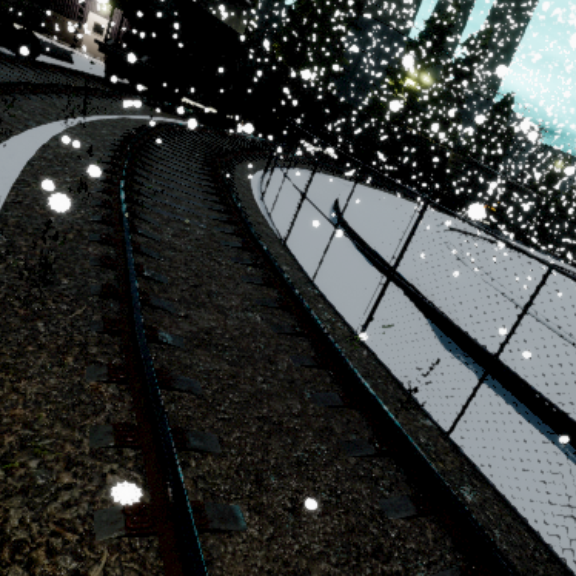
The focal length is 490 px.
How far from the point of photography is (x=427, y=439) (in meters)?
4.71

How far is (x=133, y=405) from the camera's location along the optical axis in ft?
11.5

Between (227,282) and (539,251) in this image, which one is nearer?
(227,282)

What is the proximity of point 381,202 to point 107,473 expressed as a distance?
24.5m

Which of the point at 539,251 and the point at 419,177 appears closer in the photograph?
the point at 419,177

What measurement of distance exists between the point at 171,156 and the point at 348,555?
38.9ft

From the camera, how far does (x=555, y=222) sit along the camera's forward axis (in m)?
49.9

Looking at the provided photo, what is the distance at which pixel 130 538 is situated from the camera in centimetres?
252

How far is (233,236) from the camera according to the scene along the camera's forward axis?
338 inches

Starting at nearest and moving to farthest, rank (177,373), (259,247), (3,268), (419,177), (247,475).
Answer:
(247,475), (177,373), (3,268), (259,247), (419,177)

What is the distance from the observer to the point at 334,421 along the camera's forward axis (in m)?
4.32

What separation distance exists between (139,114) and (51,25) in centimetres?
2302

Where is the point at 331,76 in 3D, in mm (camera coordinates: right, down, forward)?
(4474, -20074, 48654)

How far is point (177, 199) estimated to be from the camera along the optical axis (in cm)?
946

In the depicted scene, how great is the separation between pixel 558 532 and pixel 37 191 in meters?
7.39

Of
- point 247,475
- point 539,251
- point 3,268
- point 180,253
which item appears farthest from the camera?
point 539,251

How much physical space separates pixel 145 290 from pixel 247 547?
3.21 metres

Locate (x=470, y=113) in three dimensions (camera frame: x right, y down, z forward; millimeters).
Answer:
(23628, -22208, 62999)

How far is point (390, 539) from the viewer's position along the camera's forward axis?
10.4 ft

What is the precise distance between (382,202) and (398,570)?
81.0 ft

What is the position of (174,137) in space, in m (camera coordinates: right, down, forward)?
(-3.45, -4.64, 16.30)

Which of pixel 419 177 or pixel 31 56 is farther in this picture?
pixel 419 177

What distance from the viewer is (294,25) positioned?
135 ft
